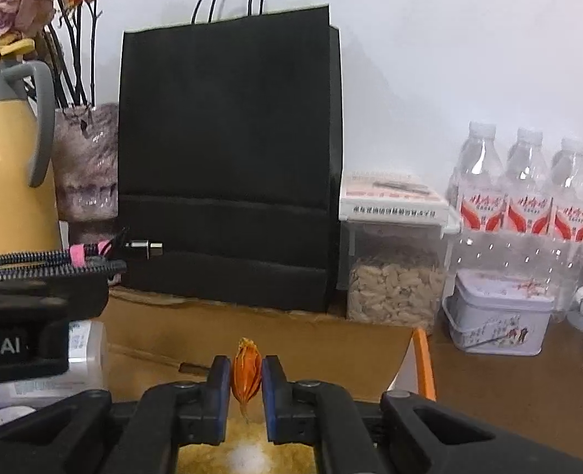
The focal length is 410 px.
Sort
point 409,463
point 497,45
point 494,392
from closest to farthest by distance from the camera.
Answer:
point 409,463 → point 494,392 → point 497,45

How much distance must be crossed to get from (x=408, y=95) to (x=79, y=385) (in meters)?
0.453

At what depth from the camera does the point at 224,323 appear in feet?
1.037

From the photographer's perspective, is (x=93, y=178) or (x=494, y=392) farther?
(x=93, y=178)

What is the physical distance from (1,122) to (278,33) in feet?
0.950

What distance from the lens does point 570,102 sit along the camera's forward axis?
413mm

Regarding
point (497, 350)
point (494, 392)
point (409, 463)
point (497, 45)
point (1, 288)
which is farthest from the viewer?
point (497, 45)

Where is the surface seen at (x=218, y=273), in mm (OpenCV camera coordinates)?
(-81, 41, 450)

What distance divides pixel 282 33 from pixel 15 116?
0.282 m

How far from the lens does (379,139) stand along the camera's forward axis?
487 mm

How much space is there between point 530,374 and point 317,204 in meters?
0.274

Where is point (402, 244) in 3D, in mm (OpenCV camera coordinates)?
(107, 6, 388)

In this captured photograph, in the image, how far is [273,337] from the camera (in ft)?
1.013

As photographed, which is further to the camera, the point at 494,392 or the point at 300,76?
the point at 300,76

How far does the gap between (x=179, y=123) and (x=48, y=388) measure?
0.310 m

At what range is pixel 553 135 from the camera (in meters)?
0.430

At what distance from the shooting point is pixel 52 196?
0.389 m

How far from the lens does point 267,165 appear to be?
1.342ft

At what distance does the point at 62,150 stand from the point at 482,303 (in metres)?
0.499

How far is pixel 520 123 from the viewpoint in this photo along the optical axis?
439 mm

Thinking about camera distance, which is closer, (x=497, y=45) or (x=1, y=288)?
(x=1, y=288)

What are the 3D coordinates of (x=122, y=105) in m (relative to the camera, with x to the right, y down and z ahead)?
(-0.193, -0.158, 0.435)

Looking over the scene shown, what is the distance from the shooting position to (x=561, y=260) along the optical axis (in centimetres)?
42.1
